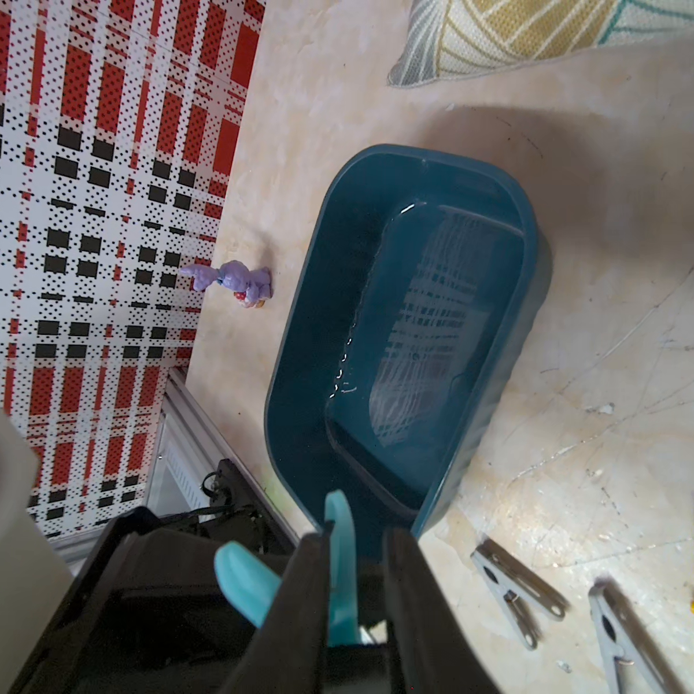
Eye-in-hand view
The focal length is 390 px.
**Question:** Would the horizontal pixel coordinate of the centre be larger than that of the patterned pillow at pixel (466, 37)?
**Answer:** no

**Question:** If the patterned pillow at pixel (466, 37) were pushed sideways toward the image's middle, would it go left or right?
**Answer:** left

